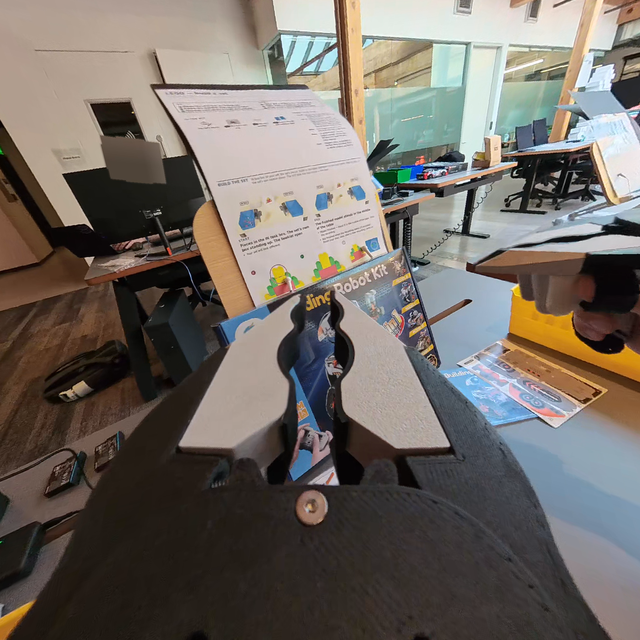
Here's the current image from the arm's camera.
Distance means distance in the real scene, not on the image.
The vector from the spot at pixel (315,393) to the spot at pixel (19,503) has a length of 471 mm.
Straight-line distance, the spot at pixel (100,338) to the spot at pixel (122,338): 254 mm.
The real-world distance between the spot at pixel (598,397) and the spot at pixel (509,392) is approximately 120 mm.
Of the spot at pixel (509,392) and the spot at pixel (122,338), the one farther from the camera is the spot at pixel (122,338).
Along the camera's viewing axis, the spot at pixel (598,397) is 410 mm out.
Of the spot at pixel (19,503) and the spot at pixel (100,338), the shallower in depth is the spot at pixel (19,503).
